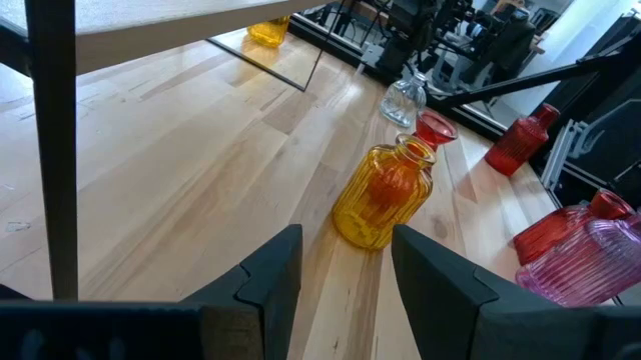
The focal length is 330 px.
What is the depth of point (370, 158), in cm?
25.9
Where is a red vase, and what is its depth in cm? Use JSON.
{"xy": [524, 138], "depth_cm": 53.8}
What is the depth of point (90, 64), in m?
0.087
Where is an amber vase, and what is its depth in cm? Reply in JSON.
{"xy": [388, 189], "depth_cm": 24.9}
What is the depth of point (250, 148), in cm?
32.5
